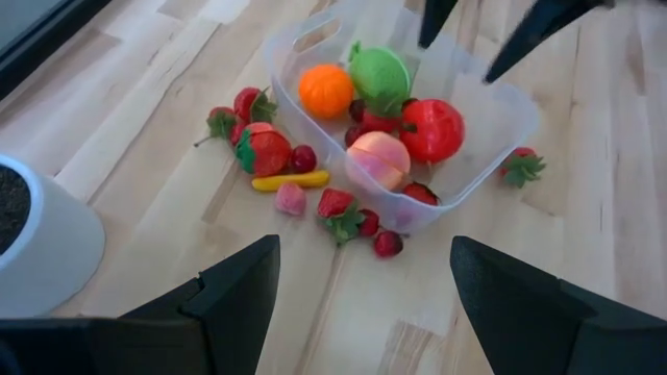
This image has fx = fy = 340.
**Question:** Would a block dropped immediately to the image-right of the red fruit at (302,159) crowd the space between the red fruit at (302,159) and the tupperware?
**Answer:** yes

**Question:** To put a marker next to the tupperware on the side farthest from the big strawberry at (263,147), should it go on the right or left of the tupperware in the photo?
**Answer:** right

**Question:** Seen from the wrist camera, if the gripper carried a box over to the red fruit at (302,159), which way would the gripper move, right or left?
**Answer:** left

